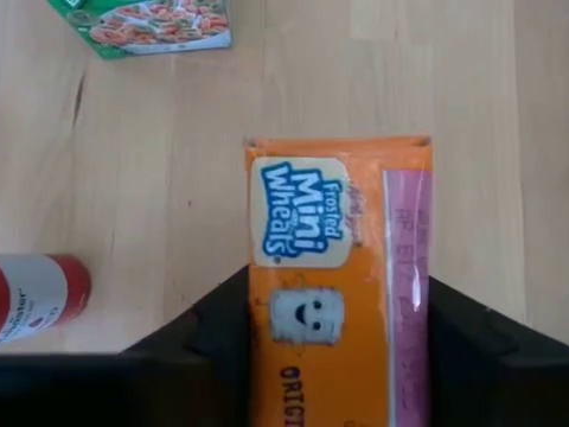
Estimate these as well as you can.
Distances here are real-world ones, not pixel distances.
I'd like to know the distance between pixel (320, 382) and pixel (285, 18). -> 19.8 cm
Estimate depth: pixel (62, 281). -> 17.4 cm
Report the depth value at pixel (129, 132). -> 20.4 cm
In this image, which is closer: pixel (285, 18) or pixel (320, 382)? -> Pixel (320, 382)
